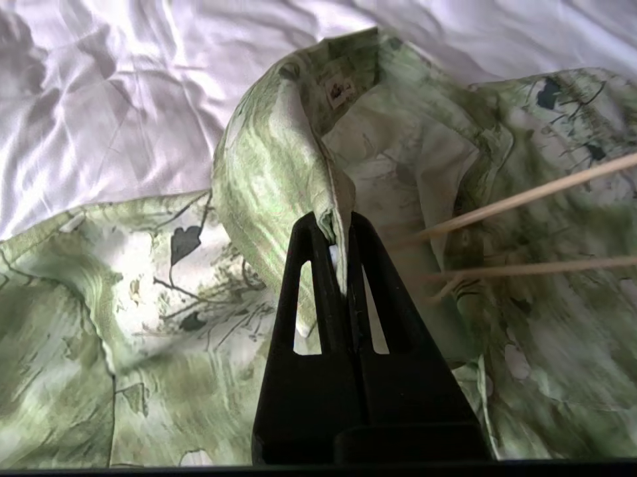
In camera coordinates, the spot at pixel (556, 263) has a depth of 32 centimetres.
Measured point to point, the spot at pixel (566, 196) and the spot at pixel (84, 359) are 37 centimetres apart.
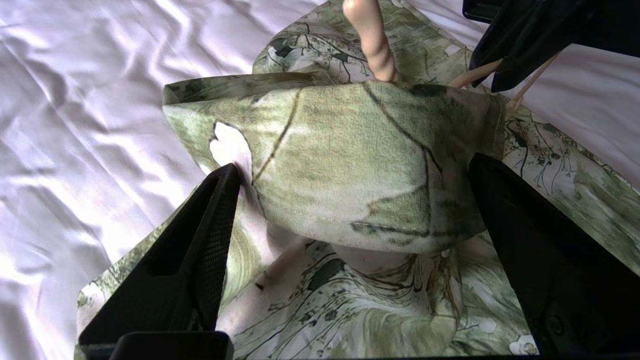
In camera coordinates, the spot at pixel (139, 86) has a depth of 31 centimetres.
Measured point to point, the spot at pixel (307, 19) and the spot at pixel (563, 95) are 28 centimetres apart.
